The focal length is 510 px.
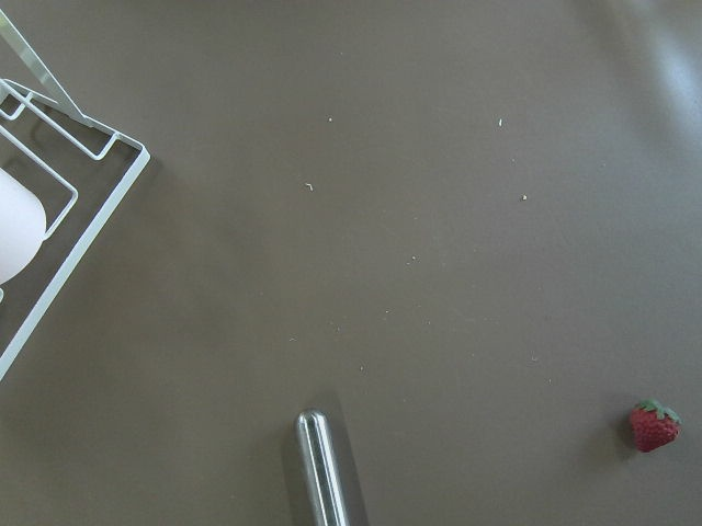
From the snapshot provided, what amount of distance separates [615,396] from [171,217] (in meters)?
0.365

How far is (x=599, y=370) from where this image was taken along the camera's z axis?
0.389m

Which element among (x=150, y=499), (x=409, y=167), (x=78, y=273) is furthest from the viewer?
(x=409, y=167)

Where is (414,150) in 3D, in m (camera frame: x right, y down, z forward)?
(0.052, -0.097, 0.427)

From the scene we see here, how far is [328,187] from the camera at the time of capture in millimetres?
412

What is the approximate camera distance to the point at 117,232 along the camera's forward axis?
388mm

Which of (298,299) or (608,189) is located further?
(608,189)

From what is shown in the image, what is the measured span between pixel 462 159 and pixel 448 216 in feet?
0.176

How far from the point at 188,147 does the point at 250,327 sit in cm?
15.6

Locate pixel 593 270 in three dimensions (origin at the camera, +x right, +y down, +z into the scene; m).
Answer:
(0.195, 0.003, 0.411)

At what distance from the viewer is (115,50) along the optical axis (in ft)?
1.412

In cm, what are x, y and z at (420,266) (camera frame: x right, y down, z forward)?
(5.4, 0.1, 40.0)

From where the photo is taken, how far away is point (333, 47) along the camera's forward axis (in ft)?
1.473

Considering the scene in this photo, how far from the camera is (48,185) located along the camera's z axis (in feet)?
1.279

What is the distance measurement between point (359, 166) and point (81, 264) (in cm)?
22.6

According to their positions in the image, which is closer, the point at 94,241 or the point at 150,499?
the point at 150,499

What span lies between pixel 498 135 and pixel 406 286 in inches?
6.26

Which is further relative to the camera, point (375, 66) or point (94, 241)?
point (375, 66)

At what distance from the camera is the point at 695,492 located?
36.9 centimetres

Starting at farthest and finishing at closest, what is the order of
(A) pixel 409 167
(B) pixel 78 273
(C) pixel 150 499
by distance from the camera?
(A) pixel 409 167
(B) pixel 78 273
(C) pixel 150 499

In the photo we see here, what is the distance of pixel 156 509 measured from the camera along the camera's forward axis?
339 mm

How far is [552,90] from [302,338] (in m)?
0.311

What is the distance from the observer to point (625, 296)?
0.407m
